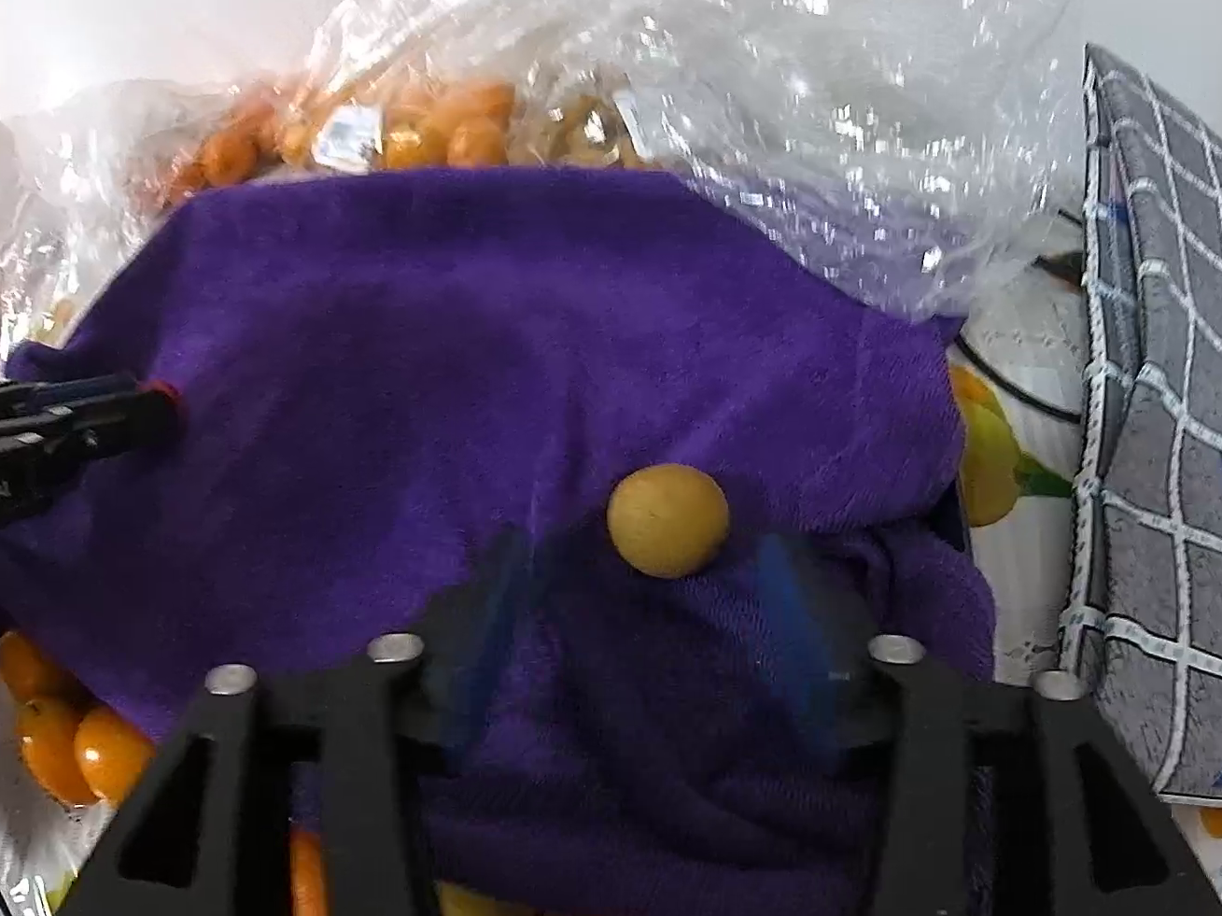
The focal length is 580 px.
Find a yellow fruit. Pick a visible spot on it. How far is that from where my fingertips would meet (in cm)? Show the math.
Where the fingertips would meet: pixel (648, 549), depth ≈ 12.9 cm
Yellow fruit: pixel (667, 520), depth ≈ 12.1 cm
Forward = object depth − fingertip depth = 12.1 − 12.9 = -0.8 cm
Right of the fingertips ≈ 0.4 cm
Down from the fingertips ≈ -0.9 cm
Straight-line distance = √(forward² + right² + down²) = √((-0.8)² + 0.4² + (-0.9)²) = 1.3 cm
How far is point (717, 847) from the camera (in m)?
0.085
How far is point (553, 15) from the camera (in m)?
0.249
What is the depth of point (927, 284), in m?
0.144
